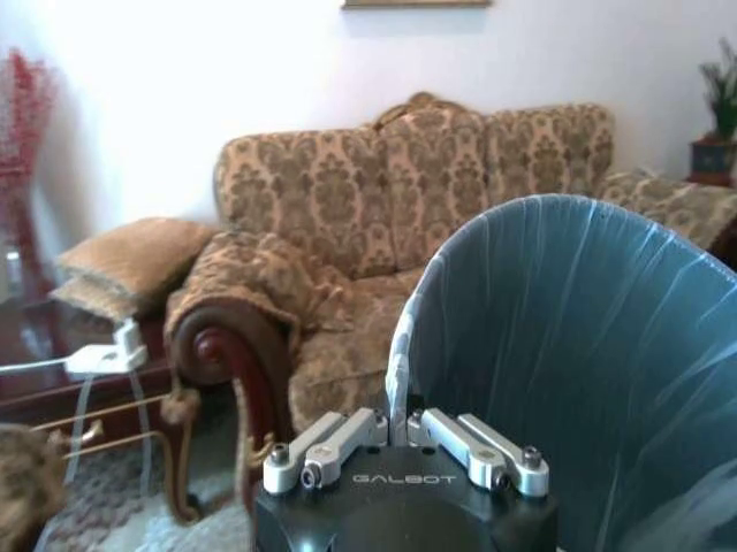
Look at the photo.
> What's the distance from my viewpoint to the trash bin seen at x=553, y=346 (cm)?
27 cm or so.
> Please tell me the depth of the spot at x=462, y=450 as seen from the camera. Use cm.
I'd estimate 14 cm.
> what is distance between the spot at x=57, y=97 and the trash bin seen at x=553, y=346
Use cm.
Estimated: 210 cm.
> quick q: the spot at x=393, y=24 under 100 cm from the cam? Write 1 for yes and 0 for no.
0
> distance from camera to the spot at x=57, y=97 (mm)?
1607 mm, roughly.
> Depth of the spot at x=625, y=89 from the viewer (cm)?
Maybe 235 cm.
